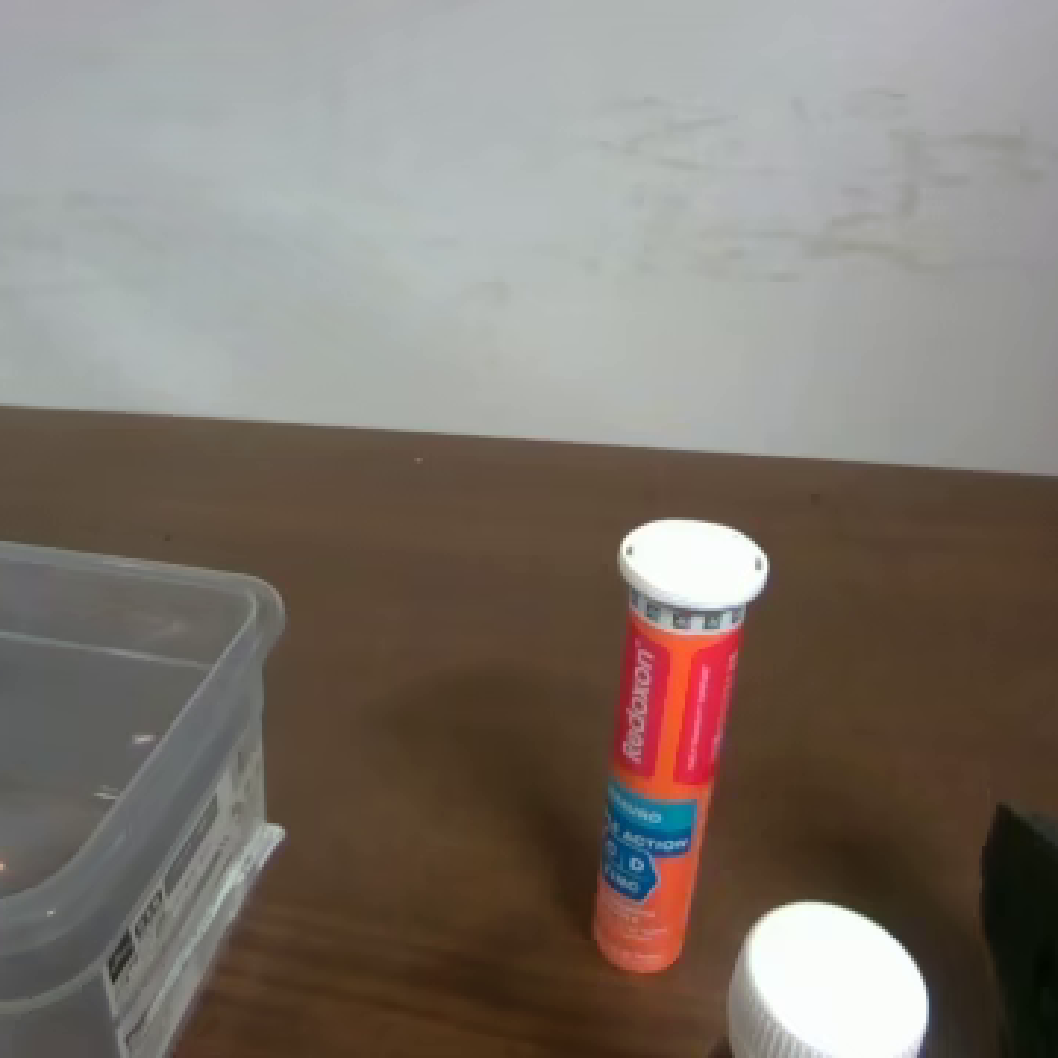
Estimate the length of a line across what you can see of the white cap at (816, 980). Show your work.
Actual size ≈ 3.0 cm
Edges: (733, 980), (921, 980)
Apparent size = 921 - 733 = 188 px
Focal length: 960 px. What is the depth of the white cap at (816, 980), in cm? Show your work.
Distance = focal length × actual size / apparent size = 960 × 3.0 / 188 = 15.3 cm
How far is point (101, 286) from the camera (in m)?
0.616
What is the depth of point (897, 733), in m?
0.372
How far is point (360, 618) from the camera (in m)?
0.441
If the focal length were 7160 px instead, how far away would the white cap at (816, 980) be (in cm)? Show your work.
Distance = focal length × actual size / apparent size = 7160 × 3.0 / 188 = 114.3 cm
